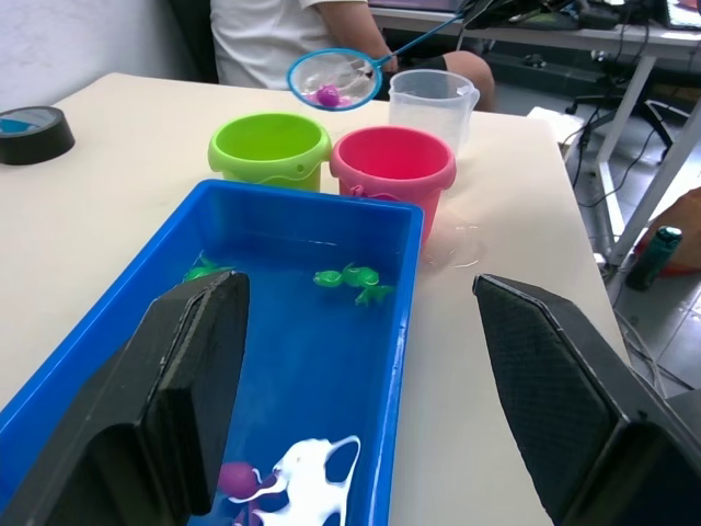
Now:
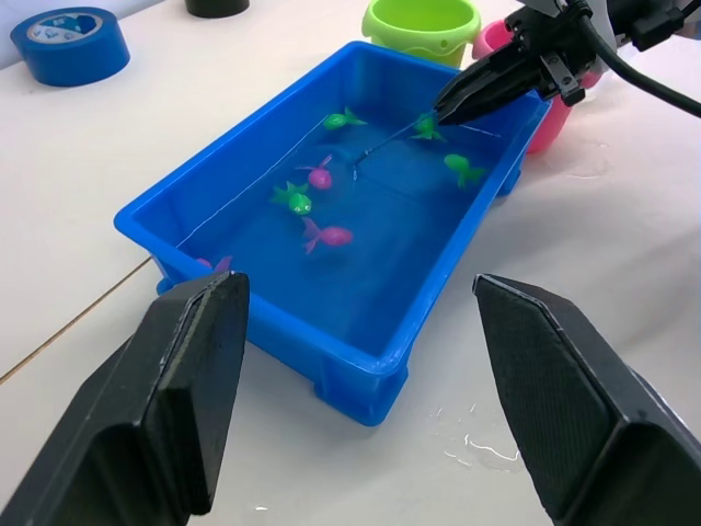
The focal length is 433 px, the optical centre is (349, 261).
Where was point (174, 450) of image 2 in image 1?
on the gripper
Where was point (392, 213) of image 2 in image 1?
[293, 365]
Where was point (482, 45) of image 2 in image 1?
[338, 162]
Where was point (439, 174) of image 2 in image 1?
[331, 303]
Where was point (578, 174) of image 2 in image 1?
[462, 263]
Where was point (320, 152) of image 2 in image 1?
hidden
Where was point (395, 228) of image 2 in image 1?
[302, 384]
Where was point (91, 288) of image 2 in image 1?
out of view
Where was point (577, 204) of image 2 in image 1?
[471, 295]
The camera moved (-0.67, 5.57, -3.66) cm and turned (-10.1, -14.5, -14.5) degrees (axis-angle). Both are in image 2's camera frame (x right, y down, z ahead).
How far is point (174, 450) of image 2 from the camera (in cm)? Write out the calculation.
Match in image 1: it moves with the camera, so can't triangulate
Depth: about 6.1 cm
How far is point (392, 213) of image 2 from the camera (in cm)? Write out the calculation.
Match in image 1: (293, 365)
Lens distortion: small
With the camera's turn undone = (293, 365) rotated by (10.1, 14.5, 14.5) degrees = (388, 284)
Parallax in y = 284 - 213 = 71 px
Pixels from centre = 284 - 261 = 23 px
Depth = (focal length * move down - pixels from centre * move ahead) / parallax = (433 * 5.57 - 23 * (-3.66)) / 71 = (2411.81 - (-84.18)) / 71 = 2495.99 / 71 = 35.2 cm
